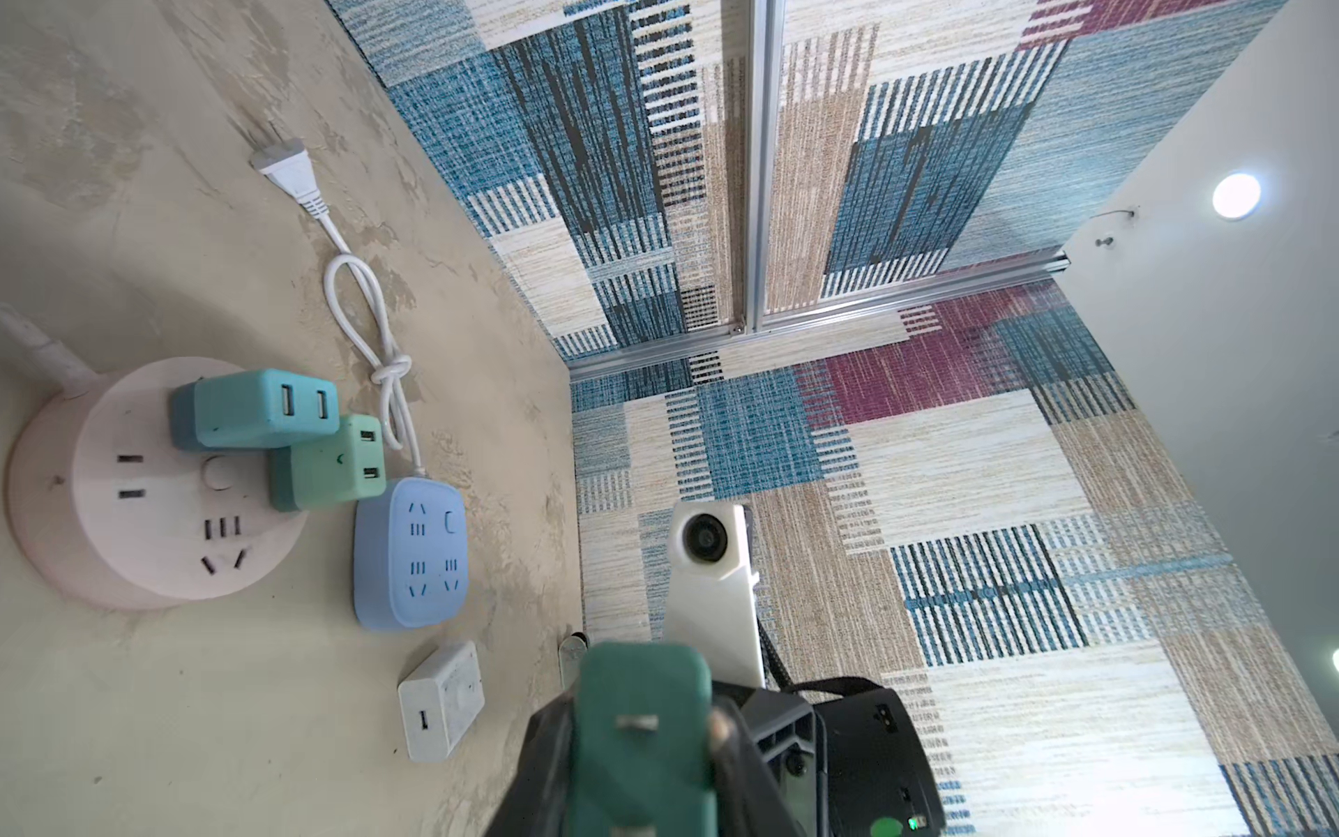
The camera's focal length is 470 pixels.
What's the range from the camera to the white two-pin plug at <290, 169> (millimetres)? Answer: approx. 296 mm
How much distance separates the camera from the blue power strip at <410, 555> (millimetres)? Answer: approx. 326 mm
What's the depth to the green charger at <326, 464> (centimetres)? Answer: approx. 23.0 cm
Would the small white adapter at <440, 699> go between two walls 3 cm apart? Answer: no
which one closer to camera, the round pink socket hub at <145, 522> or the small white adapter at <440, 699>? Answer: the round pink socket hub
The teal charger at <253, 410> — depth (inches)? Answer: approx. 7.5 in
